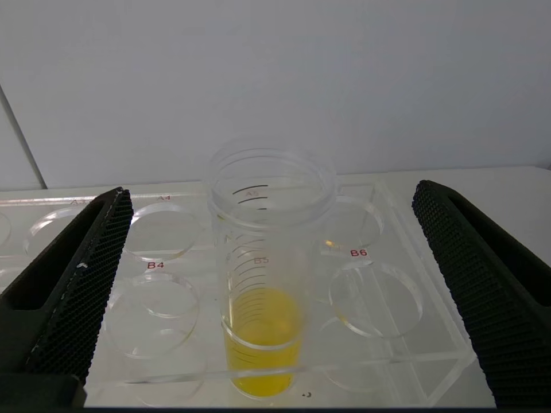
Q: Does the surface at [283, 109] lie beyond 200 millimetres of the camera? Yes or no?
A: yes
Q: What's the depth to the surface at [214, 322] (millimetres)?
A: 182 millimetres
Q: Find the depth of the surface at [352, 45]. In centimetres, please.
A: 22.9 centimetres
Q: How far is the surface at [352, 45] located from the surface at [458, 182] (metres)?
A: 0.140 metres
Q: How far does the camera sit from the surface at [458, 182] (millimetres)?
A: 297 millimetres
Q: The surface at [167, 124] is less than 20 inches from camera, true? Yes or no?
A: yes
